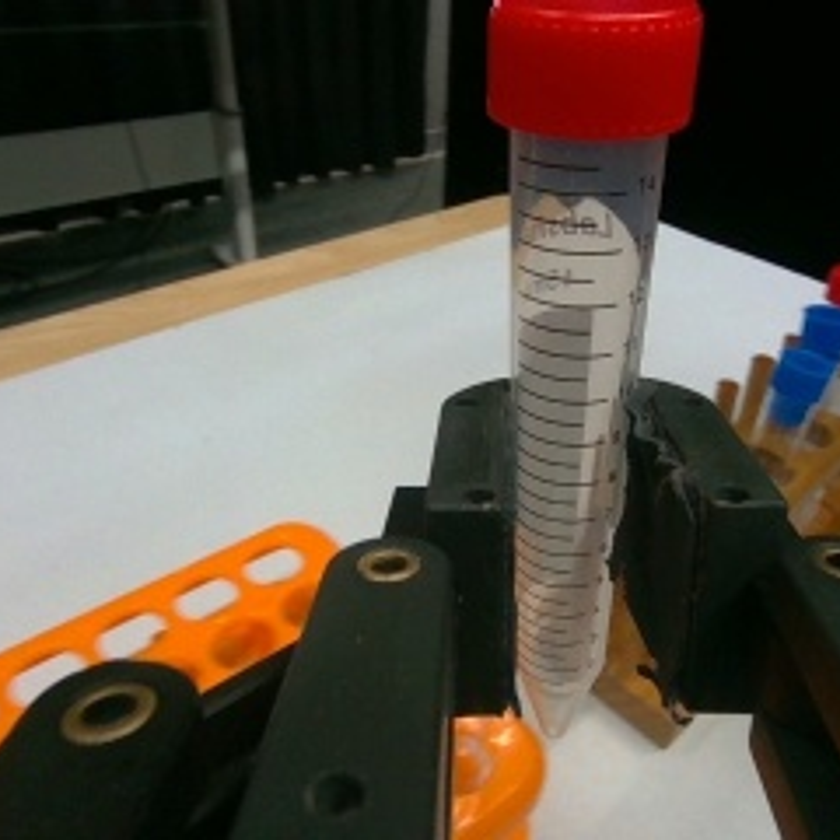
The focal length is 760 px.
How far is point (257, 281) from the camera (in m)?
0.552
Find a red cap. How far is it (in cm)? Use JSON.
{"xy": [589, 75], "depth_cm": 6.5}
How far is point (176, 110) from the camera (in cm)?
199.9
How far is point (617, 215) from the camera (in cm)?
7.1
